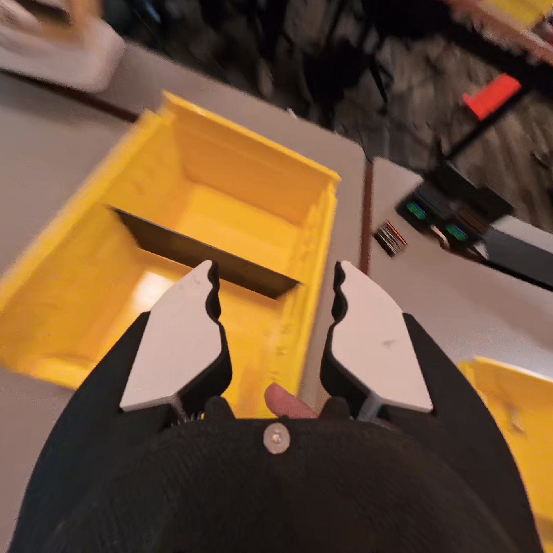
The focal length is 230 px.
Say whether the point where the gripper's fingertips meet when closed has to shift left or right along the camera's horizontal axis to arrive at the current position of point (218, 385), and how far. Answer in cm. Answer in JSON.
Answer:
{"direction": "left", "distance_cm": 1.9}

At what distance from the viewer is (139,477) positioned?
44mm

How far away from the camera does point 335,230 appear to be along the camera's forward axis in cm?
38.9

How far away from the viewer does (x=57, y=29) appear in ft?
0.833

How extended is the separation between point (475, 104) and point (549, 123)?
1625 millimetres

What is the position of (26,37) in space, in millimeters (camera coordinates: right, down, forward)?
(-369, -354, 343)

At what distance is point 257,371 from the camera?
27.2 cm

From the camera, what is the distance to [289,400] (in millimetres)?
205

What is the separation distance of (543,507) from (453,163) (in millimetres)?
2376

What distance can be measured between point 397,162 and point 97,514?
2.148 m

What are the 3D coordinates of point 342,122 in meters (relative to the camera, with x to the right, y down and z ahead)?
(0.495, -1.155, 1.738)

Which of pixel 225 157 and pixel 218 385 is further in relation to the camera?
pixel 225 157

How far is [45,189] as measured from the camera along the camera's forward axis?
0.285m

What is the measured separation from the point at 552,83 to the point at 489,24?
1.703ft

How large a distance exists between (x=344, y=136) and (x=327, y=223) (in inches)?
69.88

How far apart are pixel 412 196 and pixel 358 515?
479 mm

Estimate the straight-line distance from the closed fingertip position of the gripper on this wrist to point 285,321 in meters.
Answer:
0.118

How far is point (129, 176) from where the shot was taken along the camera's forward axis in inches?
8.91

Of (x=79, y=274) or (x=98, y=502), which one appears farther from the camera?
(x=79, y=274)

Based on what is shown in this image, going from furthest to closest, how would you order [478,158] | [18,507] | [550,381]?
[478,158], [550,381], [18,507]

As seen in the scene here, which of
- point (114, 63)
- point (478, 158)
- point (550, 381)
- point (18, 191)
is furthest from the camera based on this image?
point (478, 158)

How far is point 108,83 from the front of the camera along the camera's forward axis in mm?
367

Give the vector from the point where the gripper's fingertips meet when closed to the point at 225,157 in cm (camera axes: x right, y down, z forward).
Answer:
(-6.5, -14.3, 15.0)

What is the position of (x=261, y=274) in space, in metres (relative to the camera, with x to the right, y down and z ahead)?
(-0.016, -0.002, 0.255)

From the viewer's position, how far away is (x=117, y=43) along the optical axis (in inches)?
15.65

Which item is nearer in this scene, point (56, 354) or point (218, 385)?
point (218, 385)

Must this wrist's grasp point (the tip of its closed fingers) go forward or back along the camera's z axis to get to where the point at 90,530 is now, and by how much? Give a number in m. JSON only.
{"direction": "back", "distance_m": 0.106}
